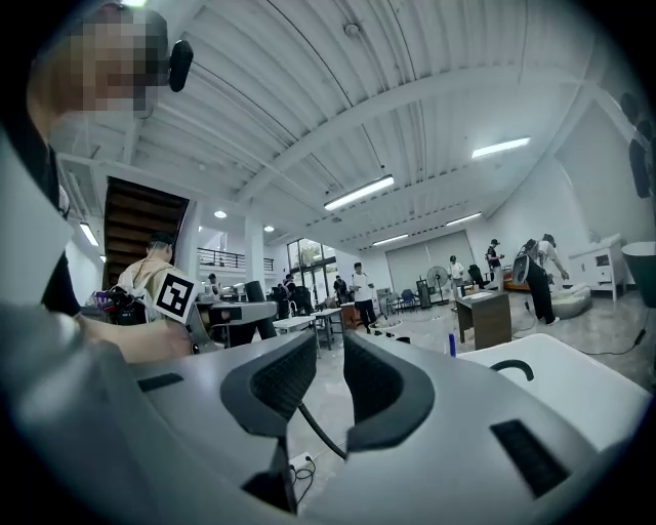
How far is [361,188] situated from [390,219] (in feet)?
7.61

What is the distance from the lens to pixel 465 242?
3.96 metres

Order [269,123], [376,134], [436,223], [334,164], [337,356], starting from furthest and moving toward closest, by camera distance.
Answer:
[436,223]
[337,356]
[334,164]
[376,134]
[269,123]

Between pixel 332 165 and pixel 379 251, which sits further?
pixel 379 251

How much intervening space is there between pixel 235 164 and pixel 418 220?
15.525 ft

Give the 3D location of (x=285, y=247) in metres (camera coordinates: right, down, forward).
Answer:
(-1.664, -0.406, 5.720)

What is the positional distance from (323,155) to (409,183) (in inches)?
70.17

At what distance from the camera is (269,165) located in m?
1.65

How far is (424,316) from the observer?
389.0 cm

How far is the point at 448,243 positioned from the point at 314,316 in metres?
4.60

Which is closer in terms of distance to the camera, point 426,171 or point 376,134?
point 376,134

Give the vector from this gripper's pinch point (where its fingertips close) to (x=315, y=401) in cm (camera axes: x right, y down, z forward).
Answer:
(-16.0, 160.6, 131.1)

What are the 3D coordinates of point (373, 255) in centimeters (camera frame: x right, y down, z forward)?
(151.8, -8.7, 523.0)

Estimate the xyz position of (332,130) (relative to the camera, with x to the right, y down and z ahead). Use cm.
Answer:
(3.1, -130.6, 132.6)

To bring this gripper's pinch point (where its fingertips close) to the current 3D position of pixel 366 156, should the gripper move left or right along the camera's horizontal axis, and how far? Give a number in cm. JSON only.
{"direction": "right", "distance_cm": 52.3}

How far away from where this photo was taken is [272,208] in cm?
282.7

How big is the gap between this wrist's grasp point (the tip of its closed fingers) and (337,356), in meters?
3.10

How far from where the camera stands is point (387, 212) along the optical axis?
12.095ft

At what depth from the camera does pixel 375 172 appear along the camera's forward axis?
89.37 inches

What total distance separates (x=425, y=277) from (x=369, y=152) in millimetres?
4318

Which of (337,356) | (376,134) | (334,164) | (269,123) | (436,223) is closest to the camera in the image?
(269,123)

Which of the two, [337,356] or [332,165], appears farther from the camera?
[337,356]

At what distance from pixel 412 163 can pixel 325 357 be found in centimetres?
372.3

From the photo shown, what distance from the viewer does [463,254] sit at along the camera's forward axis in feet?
13.09

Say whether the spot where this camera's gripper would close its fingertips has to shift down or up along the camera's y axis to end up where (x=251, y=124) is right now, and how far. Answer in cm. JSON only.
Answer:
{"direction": "up", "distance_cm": 144.6}

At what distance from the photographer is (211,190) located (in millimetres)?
1783

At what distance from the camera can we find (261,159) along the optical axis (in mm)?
1696
